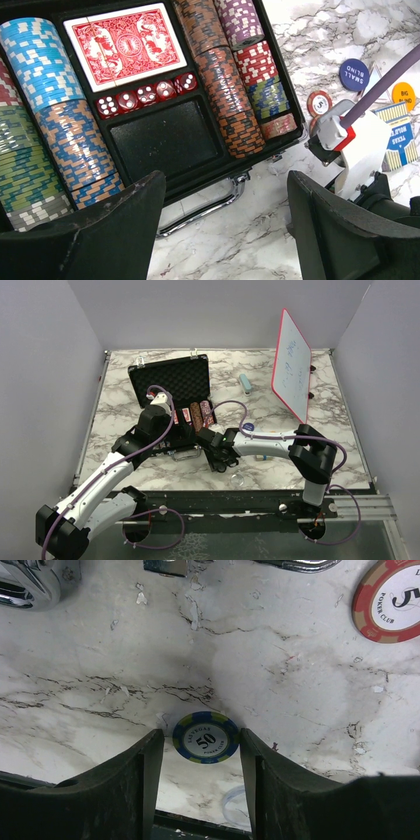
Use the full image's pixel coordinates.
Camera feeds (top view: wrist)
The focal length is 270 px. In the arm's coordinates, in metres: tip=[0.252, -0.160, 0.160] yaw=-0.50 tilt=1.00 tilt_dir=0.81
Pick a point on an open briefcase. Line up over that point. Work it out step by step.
Open briefcase: at (162, 136)
Spot straight below the gripper: (184, 171)
Error right in the image ~ -0.020 m
Error up in the image ~ 0.035 m
Image right, in the arm's axes = (cos(yaw), sin(yaw)) = (cos(-0.50), sin(-0.50)) = (0.878, -0.479)
Image up, in the arm's axes = (-sin(yaw), cos(yaw)) = (0.479, 0.878)
Move = error right * image right + error up * image up = -0.020 * (0.878, -0.479) + 0.035 * (0.479, 0.878) = (-0.001, 0.040) m
New position = tip + move = (0.252, -0.160) + (-0.001, 0.040) = (0.251, -0.120) m
Distance to move = sqrt((-0.001)**2 + 0.040**2) = 0.040 m
Lined up before moving (within 0.02 m)? 0.040 >= 0.02, so no
